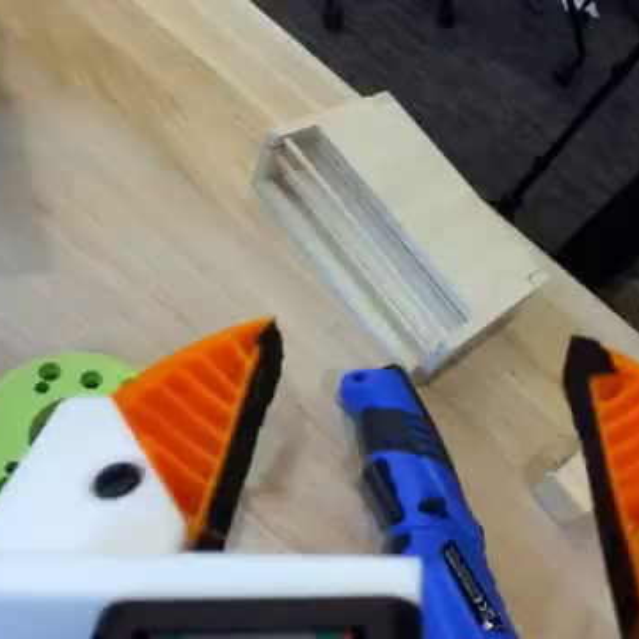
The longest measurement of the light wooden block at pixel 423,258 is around 183mm.
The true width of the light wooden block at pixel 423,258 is 121mm.
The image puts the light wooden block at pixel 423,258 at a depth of 414mm.
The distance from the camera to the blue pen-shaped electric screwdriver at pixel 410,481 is 352mm.
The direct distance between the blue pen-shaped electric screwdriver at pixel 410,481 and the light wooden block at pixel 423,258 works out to 141mm.
